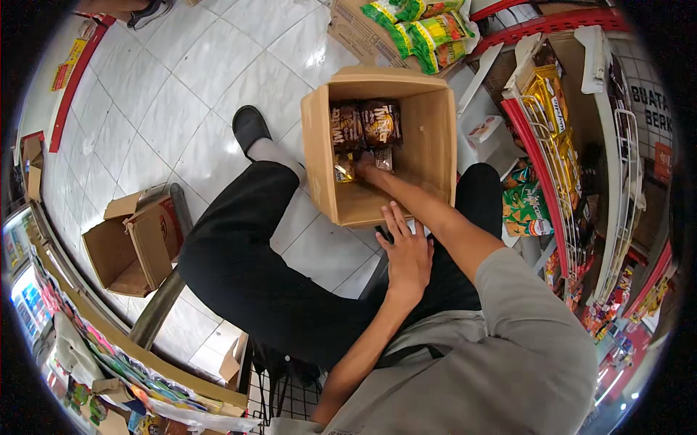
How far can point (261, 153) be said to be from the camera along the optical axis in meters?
0.692

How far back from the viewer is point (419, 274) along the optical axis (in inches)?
13.77

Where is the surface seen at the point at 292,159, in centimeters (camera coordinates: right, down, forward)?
(-19.0, -19.8, 75.1)

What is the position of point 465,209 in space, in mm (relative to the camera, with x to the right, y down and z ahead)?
(368, -22, 624)

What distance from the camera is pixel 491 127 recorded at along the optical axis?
608mm

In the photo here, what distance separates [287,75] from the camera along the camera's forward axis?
669 mm

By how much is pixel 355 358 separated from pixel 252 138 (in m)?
0.724

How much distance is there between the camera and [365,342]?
1.138 ft

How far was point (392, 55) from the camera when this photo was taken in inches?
19.43

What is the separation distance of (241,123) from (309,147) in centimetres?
41.8

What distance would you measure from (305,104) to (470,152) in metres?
0.599

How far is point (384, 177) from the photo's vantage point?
523 mm

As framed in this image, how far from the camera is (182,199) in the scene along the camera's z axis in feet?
2.314

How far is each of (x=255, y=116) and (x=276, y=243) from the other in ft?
1.645

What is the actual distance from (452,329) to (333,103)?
65.6 cm

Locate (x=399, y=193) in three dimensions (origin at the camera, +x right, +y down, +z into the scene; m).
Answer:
(0.114, -0.050, 0.473)

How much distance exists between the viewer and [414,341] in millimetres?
384
